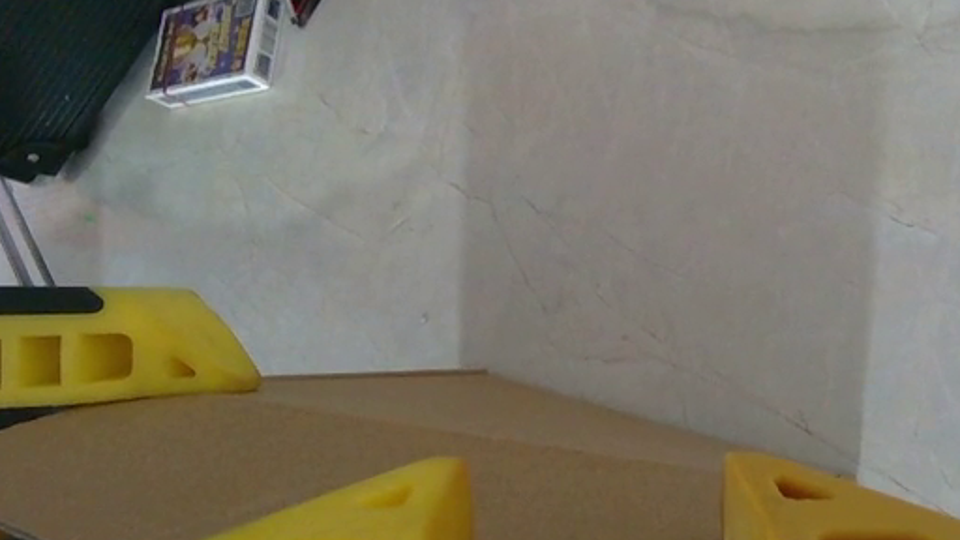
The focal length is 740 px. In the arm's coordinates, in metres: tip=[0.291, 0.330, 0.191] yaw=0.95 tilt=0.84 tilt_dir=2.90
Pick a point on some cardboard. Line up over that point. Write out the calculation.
Cardboard: pixel (597, 501)
Where the gripper would land: (660, 489)
Offset right in the image: about -0.010 m
Offset up in the image: about -0.001 m
Image right, in the arm's axes = (cos(yaw), sin(yaw)) = (cos(0.95), sin(0.95)) = (0.582, 0.813)
Image up, in the arm's axes = (-sin(yaw), cos(yaw)) = (-0.813, 0.582)
Move = offset right * image right + offset up * image up = -0.010 * (0.582, 0.813) + (-0.001) * (-0.813, 0.582) = (-0.005, -0.009) m
New position = tip + move = (0.291, 0.330) + (-0.005, -0.009) = (0.286, 0.321) m
Distance to move = sqrt((-0.005)^2 + (-0.009)^2) = 0.010 m
Lined up to begin with (within 0.02 m)? 0.010 < 0.02, so yes
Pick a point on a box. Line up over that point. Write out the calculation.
Box: pixel (218, 45)
Where the gripper would land: (660, 489)
Offset right in the image: about -0.306 m
Offset up in the image: about 0.235 m
Image right, in the arm's axes = (cos(yaw), sin(yaw)) = (cos(0.95), sin(0.95)) = (0.582, 0.813)
Image up, in the arm's axes = (-sin(yaw), cos(yaw)) = (-0.813, 0.582)
Move = offset right * image right + offset up * image up = -0.306 * (0.582, 0.813) + 0.235 * (-0.813, 0.582) = (-0.369, -0.112) m
New position = tip + move = (0.291, 0.330) + (-0.369, -0.112) = (-0.078, 0.218) m
Distance to move = sqrt((-0.369)^2 + (-0.112)^2) = 0.386 m
Lined up to begin with (within 0.02 m)? 0.386 >= 0.02, so no
